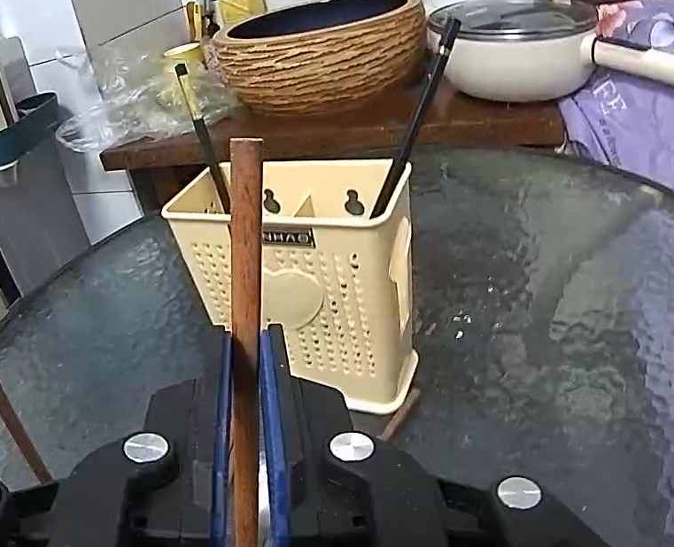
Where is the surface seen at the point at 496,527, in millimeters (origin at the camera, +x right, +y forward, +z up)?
(24, 71, -37)

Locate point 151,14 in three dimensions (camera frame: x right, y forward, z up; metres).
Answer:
(-0.396, 1.051, 0.568)

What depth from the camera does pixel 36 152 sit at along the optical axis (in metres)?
0.951

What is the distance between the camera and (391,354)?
0.343m

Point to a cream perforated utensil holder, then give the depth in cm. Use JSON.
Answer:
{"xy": [313, 284], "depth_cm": 31.4}

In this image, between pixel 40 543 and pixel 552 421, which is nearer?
pixel 40 543

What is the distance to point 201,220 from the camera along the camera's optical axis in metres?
0.312

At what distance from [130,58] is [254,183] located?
95.2cm

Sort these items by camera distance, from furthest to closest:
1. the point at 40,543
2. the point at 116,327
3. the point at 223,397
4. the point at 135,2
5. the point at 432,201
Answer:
1. the point at 135,2
2. the point at 432,201
3. the point at 116,327
4. the point at 223,397
5. the point at 40,543

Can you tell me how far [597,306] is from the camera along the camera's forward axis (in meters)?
0.414

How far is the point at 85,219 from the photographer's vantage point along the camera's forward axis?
1.114m

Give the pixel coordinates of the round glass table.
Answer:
[641,337]

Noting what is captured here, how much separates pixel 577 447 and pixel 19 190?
1.008 m

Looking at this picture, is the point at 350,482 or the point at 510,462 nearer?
the point at 350,482

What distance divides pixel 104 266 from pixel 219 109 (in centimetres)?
44.4

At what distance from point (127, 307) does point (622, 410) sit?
45.1 cm

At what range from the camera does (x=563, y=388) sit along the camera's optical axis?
358 millimetres

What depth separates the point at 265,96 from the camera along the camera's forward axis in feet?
2.795

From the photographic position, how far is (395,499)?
7.4 centimetres
